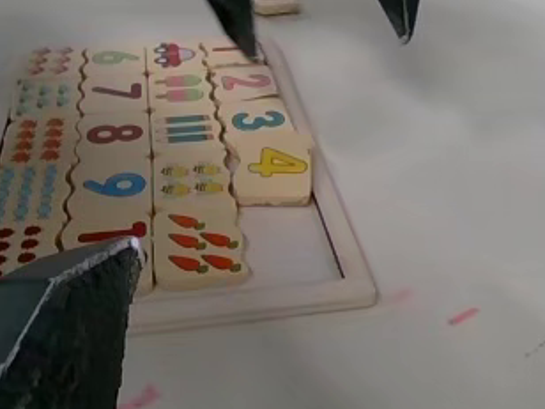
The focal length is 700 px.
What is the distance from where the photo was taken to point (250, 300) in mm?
210

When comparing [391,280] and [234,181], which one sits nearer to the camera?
[391,280]

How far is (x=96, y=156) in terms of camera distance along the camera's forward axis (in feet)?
0.90

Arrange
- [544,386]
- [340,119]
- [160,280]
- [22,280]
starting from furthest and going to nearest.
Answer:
1. [340,119]
2. [160,280]
3. [544,386]
4. [22,280]

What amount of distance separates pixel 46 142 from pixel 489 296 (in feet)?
0.59

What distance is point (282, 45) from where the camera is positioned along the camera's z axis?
0.37 metres

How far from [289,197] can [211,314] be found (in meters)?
0.06

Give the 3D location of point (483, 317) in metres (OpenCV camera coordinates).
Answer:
(0.064, 0.034, 0.207)

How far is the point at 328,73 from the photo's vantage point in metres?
0.34

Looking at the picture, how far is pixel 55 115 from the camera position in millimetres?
303

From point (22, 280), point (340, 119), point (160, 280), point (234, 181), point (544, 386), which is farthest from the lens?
point (340, 119)

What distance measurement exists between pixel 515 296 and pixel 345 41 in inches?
8.19

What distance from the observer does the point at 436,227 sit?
0.799 ft

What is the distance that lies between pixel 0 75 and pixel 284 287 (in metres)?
0.20

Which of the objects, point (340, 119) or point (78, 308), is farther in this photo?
point (340, 119)

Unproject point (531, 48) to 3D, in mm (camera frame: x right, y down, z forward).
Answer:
(146, -87, 388)

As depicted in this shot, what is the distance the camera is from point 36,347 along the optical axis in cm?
7.0

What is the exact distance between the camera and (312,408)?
0.18 meters

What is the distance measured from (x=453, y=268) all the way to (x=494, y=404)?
56 mm

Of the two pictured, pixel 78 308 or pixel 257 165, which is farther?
pixel 257 165

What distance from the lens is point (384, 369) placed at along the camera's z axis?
0.621 ft

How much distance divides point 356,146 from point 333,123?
0.068 feet

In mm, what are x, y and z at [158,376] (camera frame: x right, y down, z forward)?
(-30, 46, 187)
